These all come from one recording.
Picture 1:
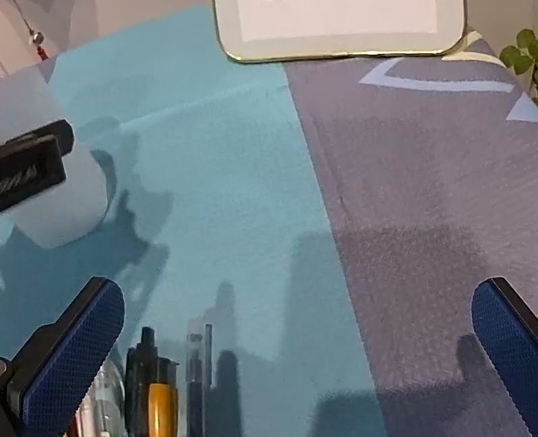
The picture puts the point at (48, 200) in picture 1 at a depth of 23 cm.
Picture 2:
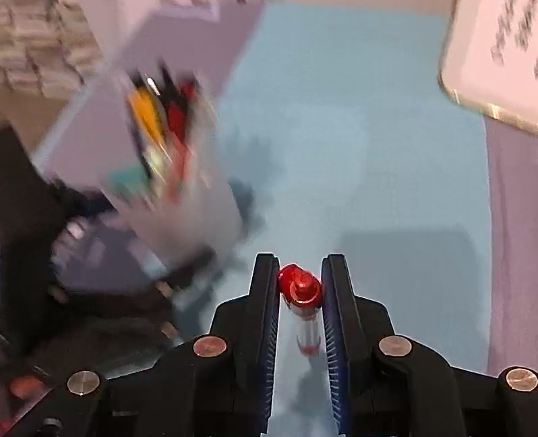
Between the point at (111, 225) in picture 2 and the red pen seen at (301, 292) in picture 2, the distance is 26 cm.
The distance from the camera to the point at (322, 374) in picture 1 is 18 cm.
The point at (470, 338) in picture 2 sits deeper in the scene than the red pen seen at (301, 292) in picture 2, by 12 cm.
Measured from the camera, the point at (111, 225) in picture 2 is 34 cm away.
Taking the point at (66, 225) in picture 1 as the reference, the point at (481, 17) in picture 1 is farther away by 39 cm.
